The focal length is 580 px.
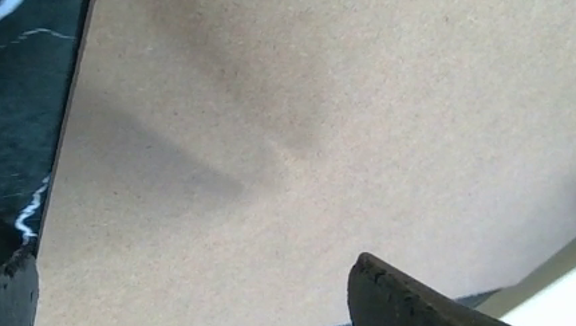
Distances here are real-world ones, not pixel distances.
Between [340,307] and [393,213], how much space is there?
8.0 centimetres

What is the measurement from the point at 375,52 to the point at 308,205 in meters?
0.060

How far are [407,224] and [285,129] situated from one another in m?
0.104

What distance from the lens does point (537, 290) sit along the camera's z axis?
40.4 centimetres

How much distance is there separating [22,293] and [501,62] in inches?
5.56

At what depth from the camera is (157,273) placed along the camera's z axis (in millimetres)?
176

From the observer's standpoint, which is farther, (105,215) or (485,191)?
(485,191)

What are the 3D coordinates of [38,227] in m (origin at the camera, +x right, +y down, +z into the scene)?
(-0.061, 0.016, 0.134)

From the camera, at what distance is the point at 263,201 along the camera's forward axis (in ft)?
0.563

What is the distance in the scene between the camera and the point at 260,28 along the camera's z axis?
0.119m

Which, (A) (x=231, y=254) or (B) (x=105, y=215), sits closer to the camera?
(B) (x=105, y=215)

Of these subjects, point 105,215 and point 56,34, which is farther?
point 105,215

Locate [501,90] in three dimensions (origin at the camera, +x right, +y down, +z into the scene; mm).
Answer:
(63, -21, 185)

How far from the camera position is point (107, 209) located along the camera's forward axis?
141mm

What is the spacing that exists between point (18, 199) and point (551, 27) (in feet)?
0.481

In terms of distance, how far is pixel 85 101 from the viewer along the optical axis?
0.365ft

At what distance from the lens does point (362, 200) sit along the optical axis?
0.657ft

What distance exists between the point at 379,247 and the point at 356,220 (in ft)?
0.116

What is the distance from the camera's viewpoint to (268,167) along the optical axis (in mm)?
159

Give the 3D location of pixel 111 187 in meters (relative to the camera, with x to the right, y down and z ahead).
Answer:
(-0.042, 0.006, 0.135)

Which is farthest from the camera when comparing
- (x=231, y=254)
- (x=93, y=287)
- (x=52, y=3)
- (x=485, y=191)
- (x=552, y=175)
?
(x=552, y=175)

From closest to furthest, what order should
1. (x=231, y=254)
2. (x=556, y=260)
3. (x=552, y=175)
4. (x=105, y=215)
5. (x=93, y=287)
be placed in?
(x=105, y=215)
(x=93, y=287)
(x=231, y=254)
(x=552, y=175)
(x=556, y=260)

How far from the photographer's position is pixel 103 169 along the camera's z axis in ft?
0.423
